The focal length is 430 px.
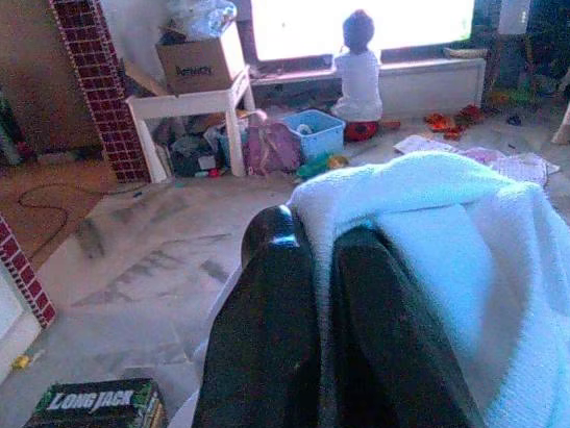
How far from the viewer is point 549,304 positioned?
3.17 inches

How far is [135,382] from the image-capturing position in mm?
876

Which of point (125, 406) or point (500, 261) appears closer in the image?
point (500, 261)

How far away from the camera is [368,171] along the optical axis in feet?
0.297

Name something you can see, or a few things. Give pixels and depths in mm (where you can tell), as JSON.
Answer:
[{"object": "cloth", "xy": [470, 259], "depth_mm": 84}, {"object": "small person", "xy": [357, 67]}]

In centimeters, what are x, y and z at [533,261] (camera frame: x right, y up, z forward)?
(4.8, -0.9, 8.1)

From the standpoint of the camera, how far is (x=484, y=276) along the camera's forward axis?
0.270ft

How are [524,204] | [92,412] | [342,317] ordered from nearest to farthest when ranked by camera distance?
1. [342,317]
2. [524,204]
3. [92,412]

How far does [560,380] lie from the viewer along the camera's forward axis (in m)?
0.069

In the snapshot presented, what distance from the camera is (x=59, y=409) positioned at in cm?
83.6

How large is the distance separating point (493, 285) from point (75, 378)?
3.918 ft

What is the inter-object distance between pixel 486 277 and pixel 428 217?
0.053 feet

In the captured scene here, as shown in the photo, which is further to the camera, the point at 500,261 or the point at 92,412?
the point at 92,412

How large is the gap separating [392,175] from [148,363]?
1.114 meters

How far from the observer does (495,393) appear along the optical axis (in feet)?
0.225

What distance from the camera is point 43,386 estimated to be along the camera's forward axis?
3.440 feet

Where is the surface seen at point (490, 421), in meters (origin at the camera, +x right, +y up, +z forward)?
(0.033, -0.033, 0.067)
